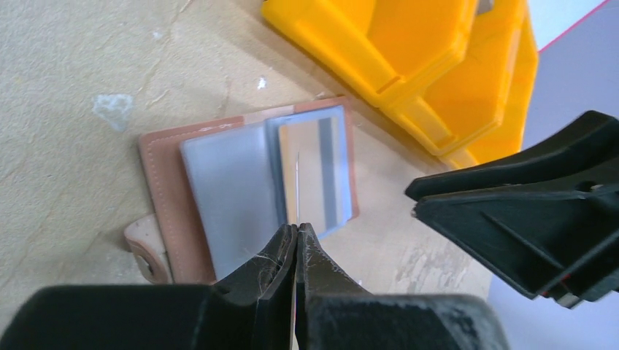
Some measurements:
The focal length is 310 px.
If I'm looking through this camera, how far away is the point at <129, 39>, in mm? 143 mm
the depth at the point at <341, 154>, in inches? 9.6 in
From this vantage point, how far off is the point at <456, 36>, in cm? 20.8 cm
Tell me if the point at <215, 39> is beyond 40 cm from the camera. no
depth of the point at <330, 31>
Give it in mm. 180 mm
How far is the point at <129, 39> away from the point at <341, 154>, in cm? 15.3 cm
